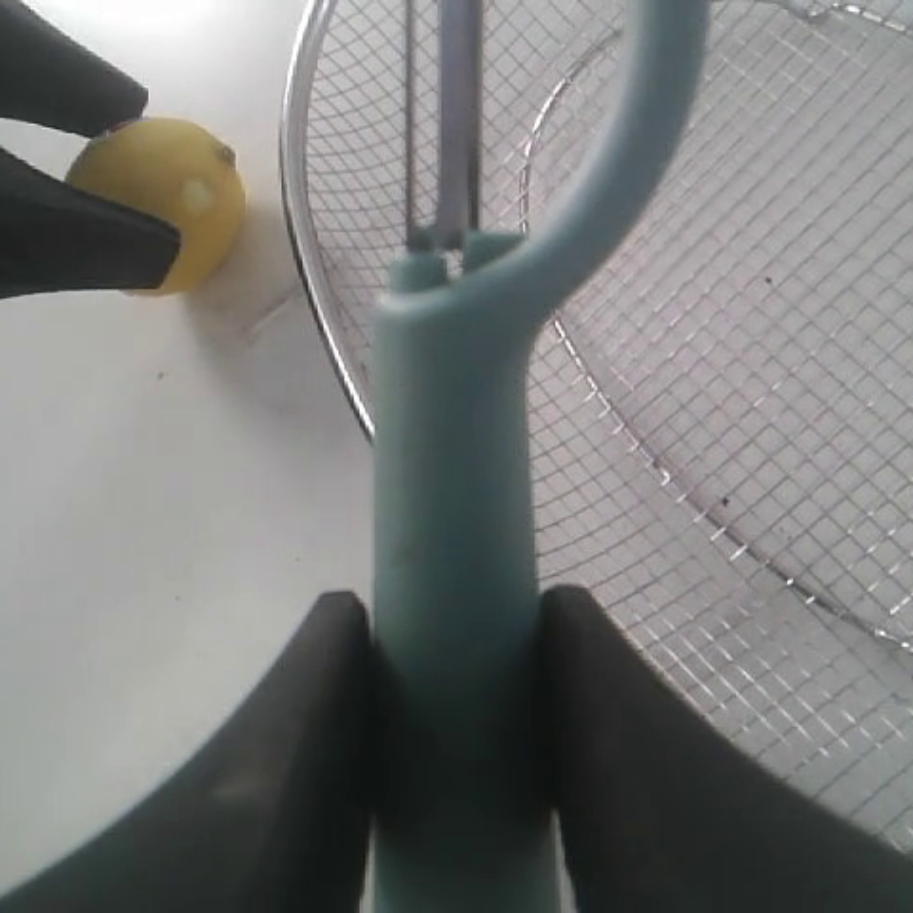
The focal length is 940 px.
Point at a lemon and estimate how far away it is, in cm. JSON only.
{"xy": [160, 166], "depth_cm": 30.9}
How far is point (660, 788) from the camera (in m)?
0.071
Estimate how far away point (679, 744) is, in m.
0.077
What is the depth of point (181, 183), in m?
0.313
